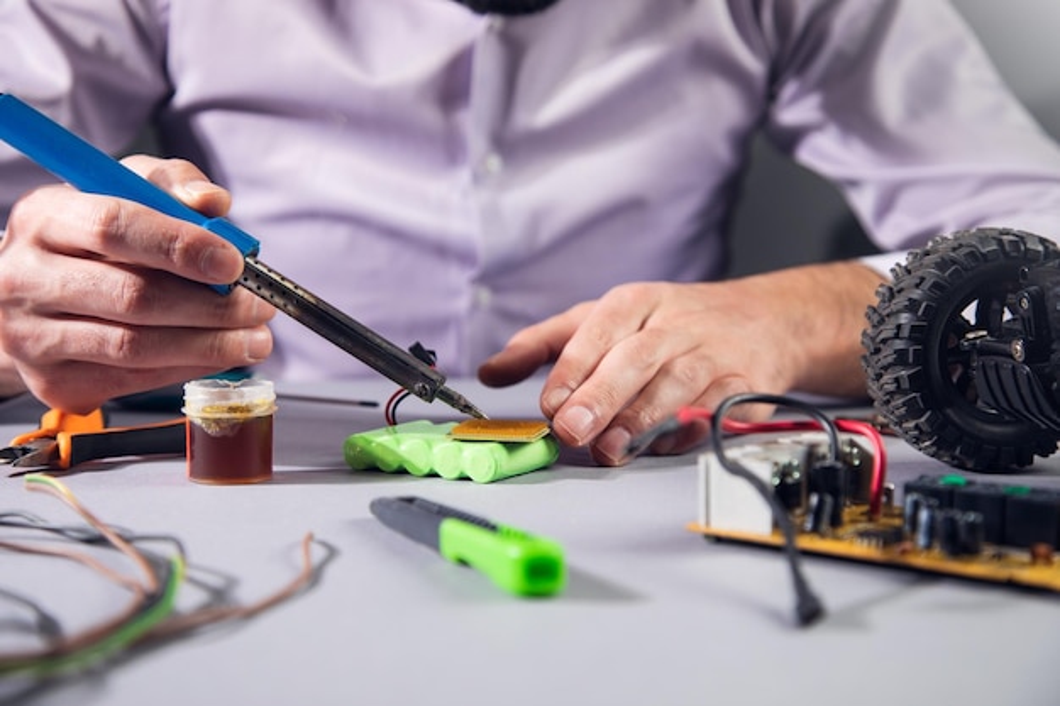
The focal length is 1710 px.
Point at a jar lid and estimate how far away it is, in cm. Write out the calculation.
Position in the image: (229, 398)
Endpoints: (185, 398), (275, 398)
Apparent size = 275 - 185 = 90 px
Actual size: about 3.2 cm
Distance = focal length * actual size / apparent size = 1710 * 3.2 / 90 = 60.8 cm
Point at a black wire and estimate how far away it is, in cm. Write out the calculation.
Position in the image: (767, 493)
Endpoints: (754, 393), (810, 623)
Apparent size = sqrt((810 - 754)^2 + (623 - 393)^2) = 237 px
Actual size: about 6.5 cm
Distance = focal length * actual size / apparent size = 1710 * 6.5 / 237 = 46.9 cm
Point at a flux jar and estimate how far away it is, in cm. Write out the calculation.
Position in the image: (229, 430)
Endpoints: (229, 381), (231, 483)
Apparent size = sqrt((231 - 229)^2 + (483 - 381)^2) = 102 px
Actual size: about 3.6 cm
Distance = focal length * actual size / apparent size = 1710 * 3.6 / 102 = 60.4 cm
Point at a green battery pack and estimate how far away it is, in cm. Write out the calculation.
Position in the image: (446, 452)
Endpoints: (342, 447), (556, 457)
Apparent size = sqrt((556 - 342)^2 + (457 - 447)^2) = 214 px
Actual size: about 7.8 cm
Distance = focal length * actual size / apparent size = 1710 * 7.8 / 214 = 62.3 cm
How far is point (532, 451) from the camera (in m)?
0.633
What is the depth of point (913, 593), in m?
0.491
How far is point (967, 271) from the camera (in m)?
0.612
